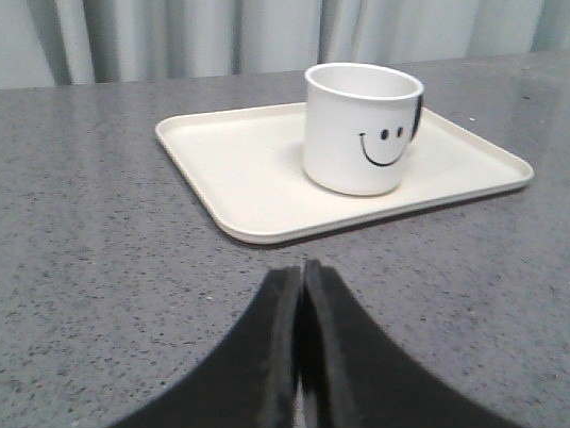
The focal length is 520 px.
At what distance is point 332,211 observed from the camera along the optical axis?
0.398 metres

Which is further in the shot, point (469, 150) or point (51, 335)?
point (469, 150)

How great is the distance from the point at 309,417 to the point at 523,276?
11.63 inches

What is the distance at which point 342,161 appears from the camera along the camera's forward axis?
15.76 inches

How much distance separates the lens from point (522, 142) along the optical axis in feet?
1.816

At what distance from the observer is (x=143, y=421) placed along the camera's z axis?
0.211 ft

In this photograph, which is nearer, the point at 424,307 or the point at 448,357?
the point at 448,357

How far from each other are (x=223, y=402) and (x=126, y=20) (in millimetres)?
615

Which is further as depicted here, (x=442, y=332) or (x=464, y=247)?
(x=464, y=247)

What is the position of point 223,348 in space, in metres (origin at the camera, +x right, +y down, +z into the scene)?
(-0.010, 0.021, 0.085)

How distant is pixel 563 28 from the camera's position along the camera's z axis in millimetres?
971

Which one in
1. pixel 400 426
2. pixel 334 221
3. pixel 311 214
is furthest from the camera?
pixel 311 214

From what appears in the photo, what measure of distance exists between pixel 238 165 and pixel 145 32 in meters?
0.278

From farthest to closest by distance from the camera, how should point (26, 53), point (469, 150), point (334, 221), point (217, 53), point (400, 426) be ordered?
point (217, 53) → point (26, 53) → point (469, 150) → point (334, 221) → point (400, 426)

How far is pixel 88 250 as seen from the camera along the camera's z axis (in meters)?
0.341

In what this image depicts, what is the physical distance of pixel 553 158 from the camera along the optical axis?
524 mm

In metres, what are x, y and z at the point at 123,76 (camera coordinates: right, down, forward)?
(-0.197, -0.169, 0.639)

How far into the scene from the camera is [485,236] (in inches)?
15.31

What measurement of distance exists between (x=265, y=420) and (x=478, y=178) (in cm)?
44.2

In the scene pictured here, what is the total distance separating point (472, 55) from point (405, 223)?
2.076ft

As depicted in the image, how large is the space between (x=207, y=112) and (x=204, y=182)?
0.531ft

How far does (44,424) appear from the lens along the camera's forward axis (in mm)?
236

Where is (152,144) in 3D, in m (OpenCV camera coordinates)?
(-0.122, -0.064, 0.482)
